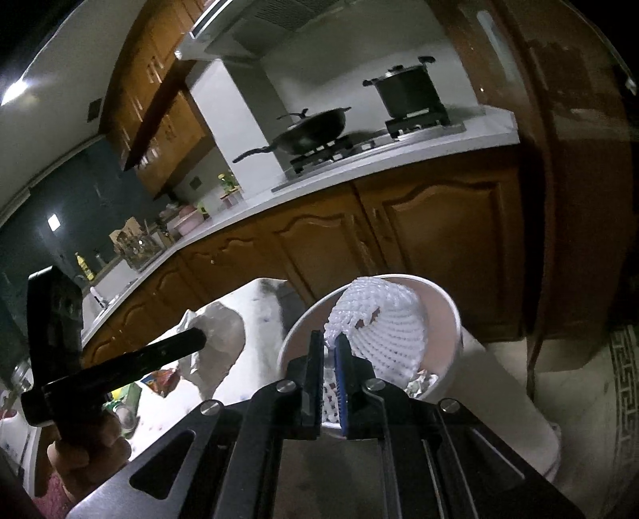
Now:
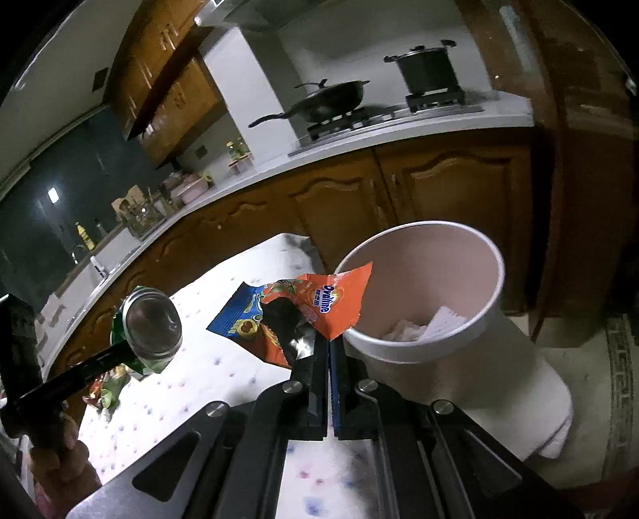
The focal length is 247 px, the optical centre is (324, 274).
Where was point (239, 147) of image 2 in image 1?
[231, 179]
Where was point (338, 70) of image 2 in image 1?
[322, 97]
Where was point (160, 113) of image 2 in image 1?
[153, 146]
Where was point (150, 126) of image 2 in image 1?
[144, 158]
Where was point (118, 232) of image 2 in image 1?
[116, 264]
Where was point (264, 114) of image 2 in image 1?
[247, 149]
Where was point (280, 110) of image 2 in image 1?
[265, 143]
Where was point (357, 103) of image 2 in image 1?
[339, 132]
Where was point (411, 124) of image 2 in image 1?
[391, 153]
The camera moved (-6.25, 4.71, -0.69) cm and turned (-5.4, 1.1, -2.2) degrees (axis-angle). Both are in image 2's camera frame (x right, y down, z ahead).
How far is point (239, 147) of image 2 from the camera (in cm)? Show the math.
Match in image 1: (231, 179)
Lens distortion: too large to triangulate
Depth by eye ≈ 141.7 cm
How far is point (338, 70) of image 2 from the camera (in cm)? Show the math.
Match in image 1: (322, 97)
Lens distortion: too large to triangulate
Depth by eye ≈ 88.3 cm
